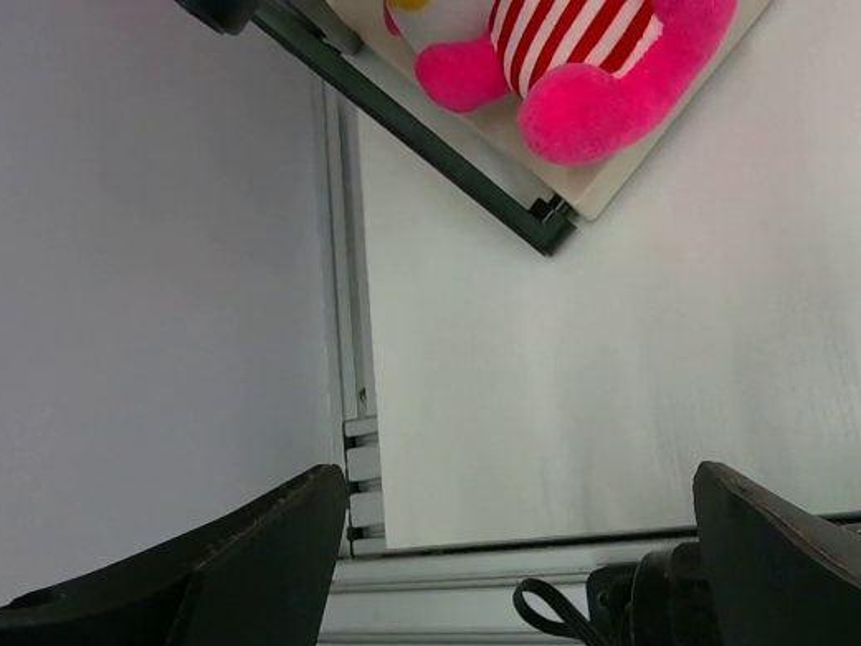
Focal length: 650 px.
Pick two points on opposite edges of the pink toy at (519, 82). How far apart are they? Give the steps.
Real size: about 11.7 cm
Endpoints: (422, 82), (691, 82)
Size in the image = 691 - 422 = 269 px
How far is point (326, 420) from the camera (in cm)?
44.9
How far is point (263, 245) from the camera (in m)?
0.447
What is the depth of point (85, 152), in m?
0.347
